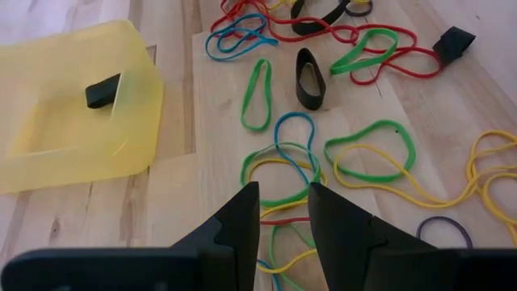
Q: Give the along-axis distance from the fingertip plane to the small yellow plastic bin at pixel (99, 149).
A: 6.7 centimeters
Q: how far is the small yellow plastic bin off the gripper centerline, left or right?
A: 11.9 centimeters to the left
